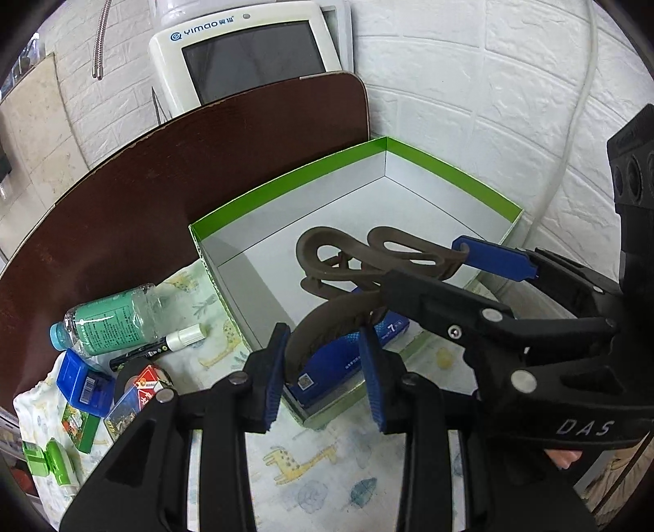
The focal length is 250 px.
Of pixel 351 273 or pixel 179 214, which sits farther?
pixel 179 214

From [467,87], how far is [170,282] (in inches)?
14.76

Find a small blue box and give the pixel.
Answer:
[82,381]

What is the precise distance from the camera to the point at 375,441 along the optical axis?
0.15 meters

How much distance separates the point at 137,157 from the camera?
15.3 cm

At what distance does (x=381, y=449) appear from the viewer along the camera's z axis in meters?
0.14

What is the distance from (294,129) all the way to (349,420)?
0.27 meters

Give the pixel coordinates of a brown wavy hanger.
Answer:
(348, 254)

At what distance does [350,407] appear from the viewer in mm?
168

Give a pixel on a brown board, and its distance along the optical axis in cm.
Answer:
[164,164], 17.5 cm

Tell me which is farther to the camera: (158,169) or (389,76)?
(389,76)

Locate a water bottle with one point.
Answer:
(119,320)

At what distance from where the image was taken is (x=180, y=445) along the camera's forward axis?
0.161 feet

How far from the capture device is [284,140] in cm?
23.7

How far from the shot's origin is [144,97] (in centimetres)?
40.9

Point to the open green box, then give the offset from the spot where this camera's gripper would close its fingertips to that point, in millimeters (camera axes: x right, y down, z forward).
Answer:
[450,176], offset (144, -141, 125)

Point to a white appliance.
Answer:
(246, 54)

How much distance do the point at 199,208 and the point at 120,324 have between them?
0.454 feet

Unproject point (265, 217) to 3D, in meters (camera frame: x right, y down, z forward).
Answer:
(-0.070, -0.055, 0.267)

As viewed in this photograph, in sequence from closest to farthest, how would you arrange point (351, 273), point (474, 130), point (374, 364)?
point (374, 364) < point (351, 273) < point (474, 130)

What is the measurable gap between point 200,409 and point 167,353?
0.19 meters

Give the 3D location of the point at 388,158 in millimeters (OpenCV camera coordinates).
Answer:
(85, -153, 323)

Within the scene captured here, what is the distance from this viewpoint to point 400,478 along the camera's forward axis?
12.7 cm
